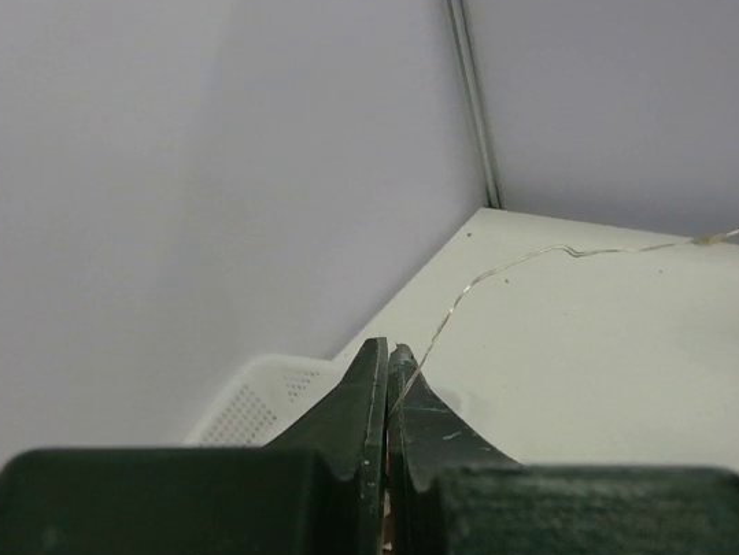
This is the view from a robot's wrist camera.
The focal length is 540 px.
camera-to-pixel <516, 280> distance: 91.0 centimetres.
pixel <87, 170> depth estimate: 57.8 centimetres.
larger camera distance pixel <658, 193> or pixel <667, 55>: Pixel <658, 193>.
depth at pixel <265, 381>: 78.3 centimetres.
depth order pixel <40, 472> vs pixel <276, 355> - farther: Pixel <276, 355>.
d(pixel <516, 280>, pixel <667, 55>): 40.2 centimetres.
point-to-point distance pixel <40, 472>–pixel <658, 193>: 102.3 centimetres.
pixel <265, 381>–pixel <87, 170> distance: 36.8 centimetres.
